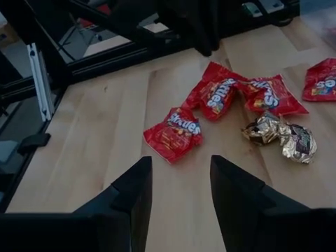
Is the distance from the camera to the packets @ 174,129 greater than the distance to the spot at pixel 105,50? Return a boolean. false
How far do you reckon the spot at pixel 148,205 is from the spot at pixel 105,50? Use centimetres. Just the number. 47.3
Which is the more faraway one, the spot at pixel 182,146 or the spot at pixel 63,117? spot at pixel 63,117
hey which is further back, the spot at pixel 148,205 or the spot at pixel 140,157 spot at pixel 140,157
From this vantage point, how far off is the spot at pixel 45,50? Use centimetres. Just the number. 43.7
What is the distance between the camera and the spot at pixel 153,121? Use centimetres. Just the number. 32.8
